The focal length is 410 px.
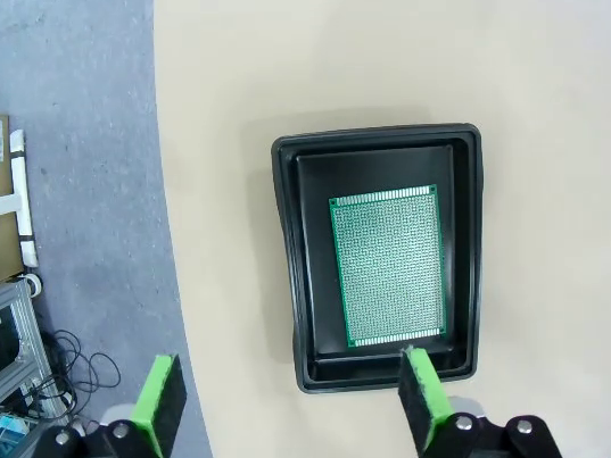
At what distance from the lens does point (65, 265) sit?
1.239 metres

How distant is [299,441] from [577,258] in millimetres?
295

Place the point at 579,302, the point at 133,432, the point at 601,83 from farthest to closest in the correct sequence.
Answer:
the point at 579,302, the point at 601,83, the point at 133,432

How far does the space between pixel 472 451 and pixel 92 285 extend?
1.393 meters

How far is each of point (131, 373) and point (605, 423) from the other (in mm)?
1404

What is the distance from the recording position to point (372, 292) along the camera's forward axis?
0.307 meters

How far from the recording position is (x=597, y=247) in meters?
0.294

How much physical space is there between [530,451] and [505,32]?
0.295 metres

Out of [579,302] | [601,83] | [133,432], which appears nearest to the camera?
[133,432]

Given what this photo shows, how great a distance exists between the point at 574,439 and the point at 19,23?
1.781 m

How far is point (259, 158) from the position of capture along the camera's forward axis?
0.963ft

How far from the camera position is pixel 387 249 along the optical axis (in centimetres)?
30.0

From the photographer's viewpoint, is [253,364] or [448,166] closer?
[448,166]

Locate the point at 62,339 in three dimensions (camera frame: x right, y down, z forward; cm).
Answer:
(-90.9, 41.2, 130.7)

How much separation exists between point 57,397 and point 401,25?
1576 mm

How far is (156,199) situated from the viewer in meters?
1.176

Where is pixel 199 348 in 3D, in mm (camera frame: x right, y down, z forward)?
(-88, 100, 325)

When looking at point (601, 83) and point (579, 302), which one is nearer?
point (601, 83)

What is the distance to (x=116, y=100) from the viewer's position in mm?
1121

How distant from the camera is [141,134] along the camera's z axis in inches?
44.84

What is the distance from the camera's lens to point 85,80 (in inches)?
43.70

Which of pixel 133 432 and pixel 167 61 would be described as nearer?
pixel 133 432

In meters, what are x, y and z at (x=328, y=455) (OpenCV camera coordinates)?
(0.023, 0.211, 0.343)
